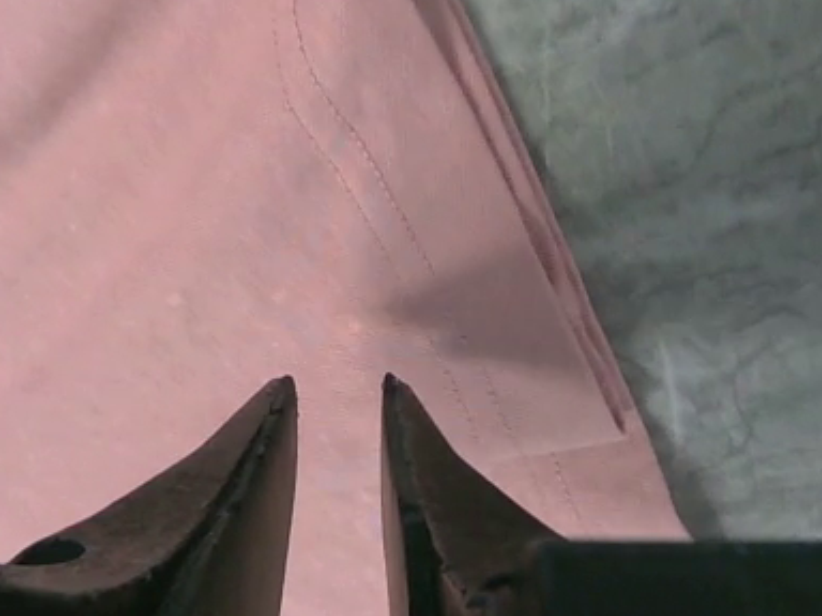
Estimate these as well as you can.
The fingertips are 1.1 in off the table.
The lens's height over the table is 5.7 in.
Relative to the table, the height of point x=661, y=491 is 0.0 in.
